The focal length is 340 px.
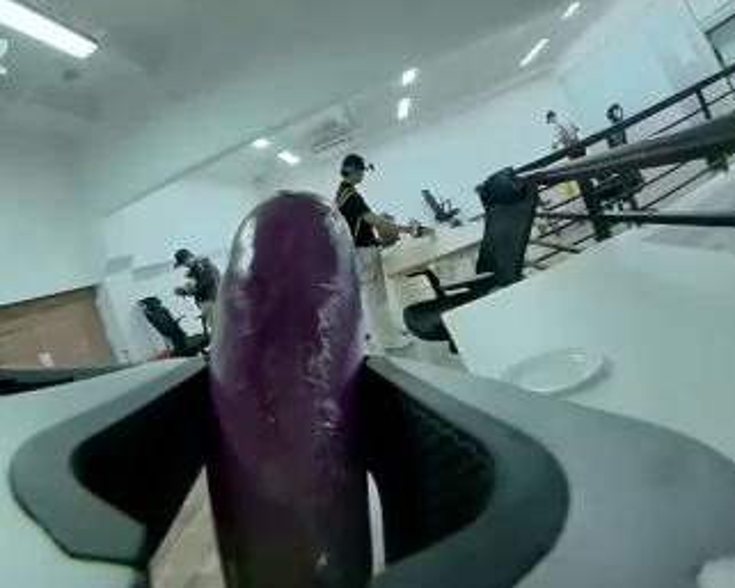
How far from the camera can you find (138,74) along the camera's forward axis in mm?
1960

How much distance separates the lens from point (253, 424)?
0.090 m

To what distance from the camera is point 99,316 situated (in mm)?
2464

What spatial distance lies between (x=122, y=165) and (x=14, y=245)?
42.65 inches

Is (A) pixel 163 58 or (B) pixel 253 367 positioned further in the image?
(A) pixel 163 58

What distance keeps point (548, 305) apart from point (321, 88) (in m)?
2.007

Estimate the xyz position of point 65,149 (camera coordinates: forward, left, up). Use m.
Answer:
(2.108, 2.611, 1.114)

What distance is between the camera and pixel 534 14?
5.920 ft

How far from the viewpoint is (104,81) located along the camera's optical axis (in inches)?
71.49

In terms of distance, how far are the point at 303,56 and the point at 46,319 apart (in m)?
2.758

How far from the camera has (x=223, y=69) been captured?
6.498 feet

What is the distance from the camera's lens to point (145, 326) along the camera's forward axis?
2851mm

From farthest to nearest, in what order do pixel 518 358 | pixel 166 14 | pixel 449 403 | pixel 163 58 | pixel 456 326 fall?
1. pixel 163 58
2. pixel 166 14
3. pixel 456 326
4. pixel 518 358
5. pixel 449 403

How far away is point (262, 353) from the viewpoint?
8.9 centimetres

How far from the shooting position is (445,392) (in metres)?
0.091

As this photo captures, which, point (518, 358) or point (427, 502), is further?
point (518, 358)

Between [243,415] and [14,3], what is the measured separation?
76.71 inches

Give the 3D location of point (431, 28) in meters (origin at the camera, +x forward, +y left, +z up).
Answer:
(1.885, -0.508, 1.722)

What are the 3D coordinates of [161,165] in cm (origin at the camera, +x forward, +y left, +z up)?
(226.2, 160.9, 94.8)

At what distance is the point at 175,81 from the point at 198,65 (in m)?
0.236

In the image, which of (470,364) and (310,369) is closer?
(310,369)

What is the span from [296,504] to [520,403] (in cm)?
6.1

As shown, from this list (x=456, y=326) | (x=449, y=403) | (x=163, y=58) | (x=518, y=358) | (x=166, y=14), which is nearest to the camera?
(x=449, y=403)
